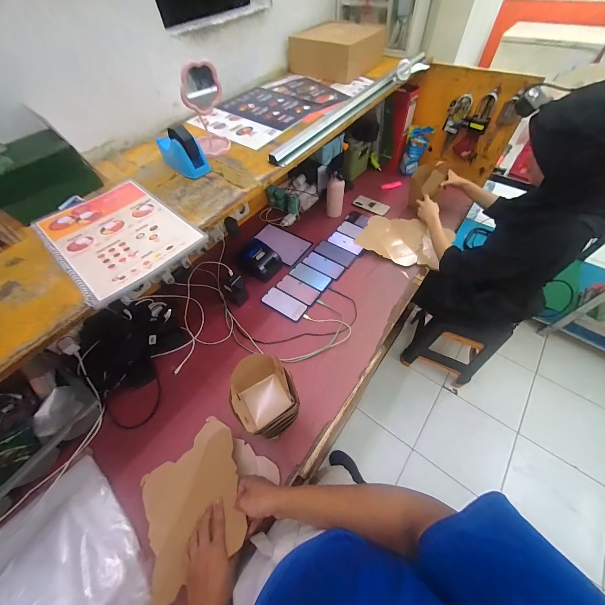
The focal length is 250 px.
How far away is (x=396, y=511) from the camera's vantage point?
1.202ft

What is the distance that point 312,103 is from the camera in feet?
2.794

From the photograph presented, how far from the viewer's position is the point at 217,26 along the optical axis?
78.8 centimetres

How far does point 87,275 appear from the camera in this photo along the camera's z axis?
455 mm

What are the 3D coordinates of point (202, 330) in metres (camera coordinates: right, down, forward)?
(-0.344, 0.097, 0.876)

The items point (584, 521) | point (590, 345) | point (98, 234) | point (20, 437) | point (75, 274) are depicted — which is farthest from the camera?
point (590, 345)

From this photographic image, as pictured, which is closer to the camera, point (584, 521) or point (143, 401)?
point (143, 401)

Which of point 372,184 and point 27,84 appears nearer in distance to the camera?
point 27,84

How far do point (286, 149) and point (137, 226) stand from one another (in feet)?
1.347

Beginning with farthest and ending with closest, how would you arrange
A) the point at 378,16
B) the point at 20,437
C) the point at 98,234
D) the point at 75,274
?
the point at 378,16 → the point at 20,437 → the point at 98,234 → the point at 75,274

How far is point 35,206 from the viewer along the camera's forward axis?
0.547 meters

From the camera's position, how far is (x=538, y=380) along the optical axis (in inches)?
66.77

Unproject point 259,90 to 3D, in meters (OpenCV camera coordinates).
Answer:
(-0.160, -0.782, 0.941)

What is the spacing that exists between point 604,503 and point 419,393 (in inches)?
36.36

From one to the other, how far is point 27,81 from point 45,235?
1.166ft

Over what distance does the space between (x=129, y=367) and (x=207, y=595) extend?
0.624 metres

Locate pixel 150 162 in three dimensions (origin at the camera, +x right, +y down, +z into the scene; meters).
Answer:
(-0.408, -0.376, 0.684)

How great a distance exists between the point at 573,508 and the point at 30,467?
2.160m

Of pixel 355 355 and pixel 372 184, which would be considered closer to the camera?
pixel 355 355

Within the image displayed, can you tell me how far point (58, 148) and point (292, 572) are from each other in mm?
888

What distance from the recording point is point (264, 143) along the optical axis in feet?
2.400

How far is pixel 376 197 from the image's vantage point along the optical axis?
4.226 ft

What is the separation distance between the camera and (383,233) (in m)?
1.090
